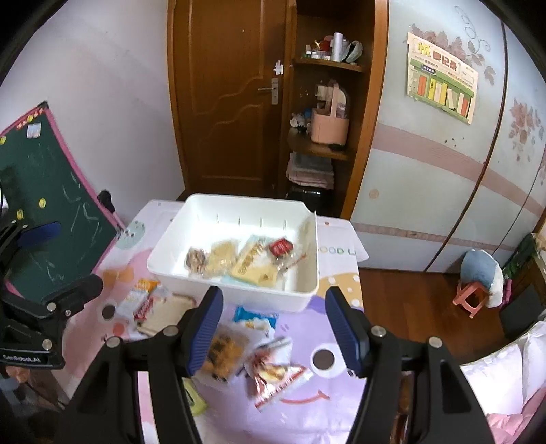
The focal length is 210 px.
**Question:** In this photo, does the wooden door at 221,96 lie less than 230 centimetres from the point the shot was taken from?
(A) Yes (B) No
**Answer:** (A) Yes

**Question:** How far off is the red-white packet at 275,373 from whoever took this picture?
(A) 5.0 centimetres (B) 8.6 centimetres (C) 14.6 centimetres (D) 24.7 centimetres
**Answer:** (D) 24.7 centimetres

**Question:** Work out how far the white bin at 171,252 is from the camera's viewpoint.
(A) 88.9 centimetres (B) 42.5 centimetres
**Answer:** (B) 42.5 centimetres

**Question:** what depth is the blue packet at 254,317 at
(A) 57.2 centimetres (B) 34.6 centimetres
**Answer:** (B) 34.6 centimetres

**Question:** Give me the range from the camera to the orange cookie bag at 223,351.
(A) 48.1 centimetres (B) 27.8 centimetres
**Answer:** (B) 27.8 centimetres

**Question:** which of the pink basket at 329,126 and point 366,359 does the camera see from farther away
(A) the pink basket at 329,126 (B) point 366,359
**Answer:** (A) the pink basket at 329,126

